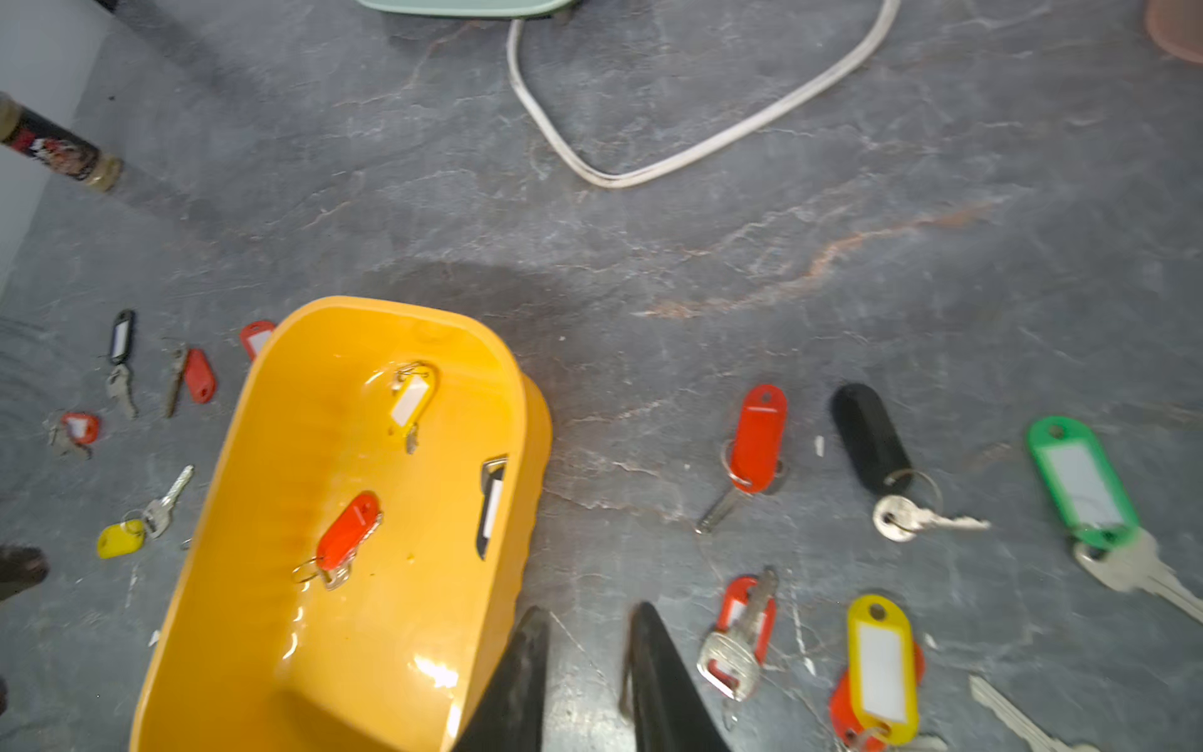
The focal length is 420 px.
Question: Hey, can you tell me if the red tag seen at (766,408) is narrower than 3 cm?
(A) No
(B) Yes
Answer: (B)

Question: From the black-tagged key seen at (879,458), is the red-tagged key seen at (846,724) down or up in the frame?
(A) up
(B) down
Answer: (B)

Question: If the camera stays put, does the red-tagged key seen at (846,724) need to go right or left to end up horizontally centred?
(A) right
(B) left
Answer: (B)

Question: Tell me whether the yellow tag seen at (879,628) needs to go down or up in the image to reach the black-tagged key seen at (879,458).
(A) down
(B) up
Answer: (B)

